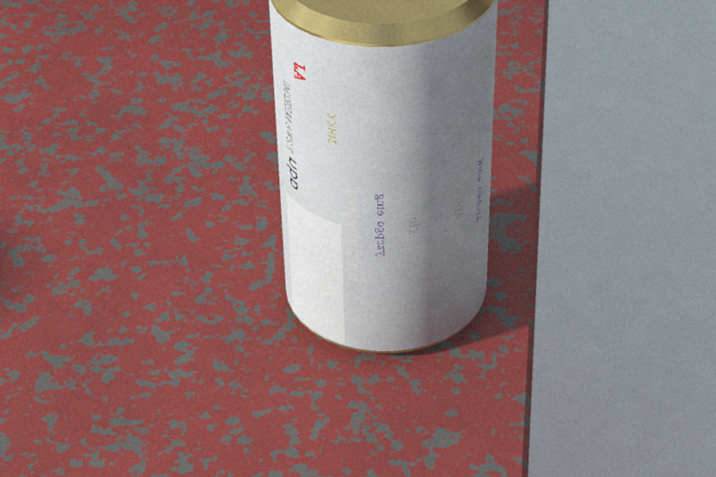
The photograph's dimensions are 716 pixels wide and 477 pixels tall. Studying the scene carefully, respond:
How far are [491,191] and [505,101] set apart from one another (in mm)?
59

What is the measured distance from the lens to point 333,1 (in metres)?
0.462

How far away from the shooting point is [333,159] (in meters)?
0.480

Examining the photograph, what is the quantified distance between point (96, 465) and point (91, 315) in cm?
6.9

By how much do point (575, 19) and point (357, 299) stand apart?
1698 mm

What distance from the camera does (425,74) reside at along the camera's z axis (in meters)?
0.460

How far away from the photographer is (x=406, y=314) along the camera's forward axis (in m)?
0.513

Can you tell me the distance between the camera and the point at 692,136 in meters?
1.943

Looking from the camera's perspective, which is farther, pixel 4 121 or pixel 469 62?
pixel 4 121

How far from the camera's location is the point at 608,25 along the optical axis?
7.026 ft

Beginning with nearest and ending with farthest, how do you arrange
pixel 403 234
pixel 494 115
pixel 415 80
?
pixel 415 80
pixel 403 234
pixel 494 115

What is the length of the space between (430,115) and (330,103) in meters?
0.029

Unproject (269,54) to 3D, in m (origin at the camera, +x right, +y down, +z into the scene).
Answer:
(-0.036, -0.075, 0.670)

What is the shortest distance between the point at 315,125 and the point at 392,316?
0.071 metres

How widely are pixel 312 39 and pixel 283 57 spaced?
19mm

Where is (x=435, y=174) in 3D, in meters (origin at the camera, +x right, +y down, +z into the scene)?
(0.023, -0.019, 0.483)

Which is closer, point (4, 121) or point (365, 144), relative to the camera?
point (365, 144)

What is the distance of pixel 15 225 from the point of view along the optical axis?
584 mm

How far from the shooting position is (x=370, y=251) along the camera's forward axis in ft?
1.630

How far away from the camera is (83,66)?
0.665 metres

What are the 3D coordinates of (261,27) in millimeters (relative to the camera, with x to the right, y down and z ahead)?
(-40, -87, 686)

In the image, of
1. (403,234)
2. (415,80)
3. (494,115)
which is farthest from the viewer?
(494,115)

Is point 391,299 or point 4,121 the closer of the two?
point 391,299
